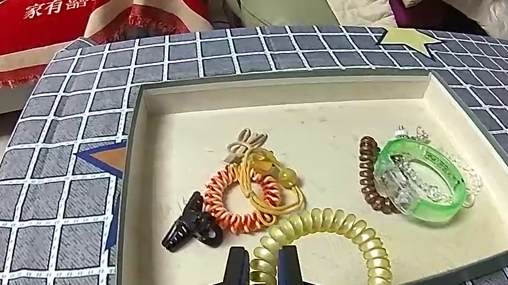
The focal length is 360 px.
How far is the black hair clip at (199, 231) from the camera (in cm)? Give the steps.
True span ≈ 3.1 cm
Opposite edges: (178, 218), (219, 245)
Span in the image = √((219 - 178)² + (245 - 218)²) = 49 px
Depth = focal length × true span / span in the image = 360 × 3.1 / 49 = 22.8 cm
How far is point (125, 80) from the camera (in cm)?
36.2
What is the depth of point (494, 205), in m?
0.26
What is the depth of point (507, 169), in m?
0.25
